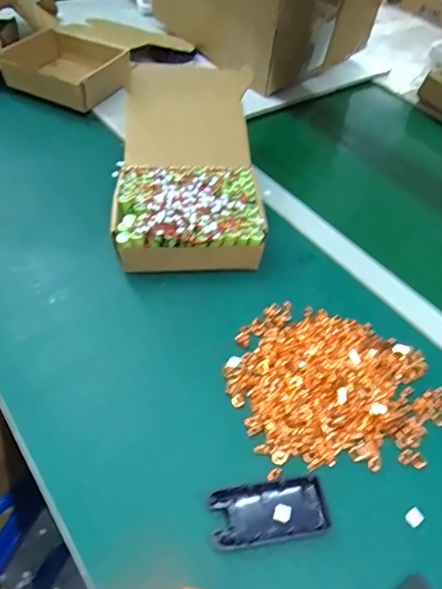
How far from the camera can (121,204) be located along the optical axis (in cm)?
51.4

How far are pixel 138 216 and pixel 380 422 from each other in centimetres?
32.6

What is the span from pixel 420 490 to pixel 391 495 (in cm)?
2.6

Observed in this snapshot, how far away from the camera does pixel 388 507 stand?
37.9cm

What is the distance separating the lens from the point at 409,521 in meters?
0.372

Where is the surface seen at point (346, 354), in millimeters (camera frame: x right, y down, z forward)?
(122, 58, 436)

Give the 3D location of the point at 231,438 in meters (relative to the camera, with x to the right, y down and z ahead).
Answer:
(0.014, 0.188, 0.588)

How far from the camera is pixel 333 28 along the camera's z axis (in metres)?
0.778

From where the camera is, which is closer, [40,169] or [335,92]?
[40,169]

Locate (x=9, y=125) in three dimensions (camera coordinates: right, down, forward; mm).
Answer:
(-308, -245, 652)

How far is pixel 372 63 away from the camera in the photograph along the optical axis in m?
1.026

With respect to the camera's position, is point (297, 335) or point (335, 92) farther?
point (335, 92)

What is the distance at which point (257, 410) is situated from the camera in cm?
41.7

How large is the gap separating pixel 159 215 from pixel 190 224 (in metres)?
0.037

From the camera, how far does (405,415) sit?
42.5cm

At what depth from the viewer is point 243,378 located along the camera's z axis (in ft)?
1.431

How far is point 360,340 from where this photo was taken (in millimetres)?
472

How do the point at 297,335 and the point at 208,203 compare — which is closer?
the point at 297,335

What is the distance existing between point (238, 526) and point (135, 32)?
0.943m

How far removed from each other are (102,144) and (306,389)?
511 millimetres

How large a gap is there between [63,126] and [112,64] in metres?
0.128

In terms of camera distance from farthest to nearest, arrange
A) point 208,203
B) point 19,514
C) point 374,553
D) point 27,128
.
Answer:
point 27,128, point 19,514, point 208,203, point 374,553

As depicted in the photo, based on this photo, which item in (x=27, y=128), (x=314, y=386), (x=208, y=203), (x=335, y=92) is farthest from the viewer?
(x=335, y=92)
